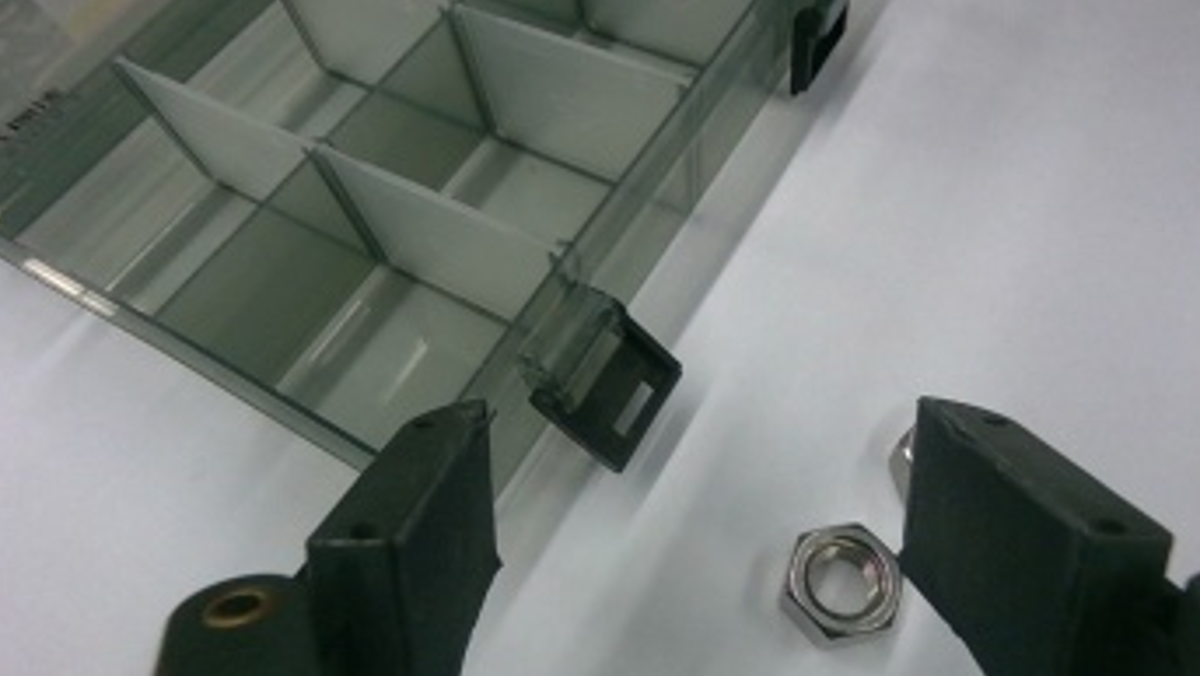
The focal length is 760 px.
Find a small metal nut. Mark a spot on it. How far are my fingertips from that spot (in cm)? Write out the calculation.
Where the fingertips would meet: at (708, 450), depth ~ 11.4 cm
Small metal nut: at (830, 548), depth ~ 15.2 cm
Forward = object depth - fingertip depth = 15.2 - 11.4 = 3.8 cm
Right of the fingertips ~ 2.8 cm
Down from the fingertips ~ 2.2 cm
Distance = sqrt(forward**2 + right**2 + down**2) = sqrt(3.8**2 + 2.8**2 + 2.2**2) = 5.2 cm
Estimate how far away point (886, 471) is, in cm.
16.2
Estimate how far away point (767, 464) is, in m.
0.164
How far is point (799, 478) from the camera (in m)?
0.162
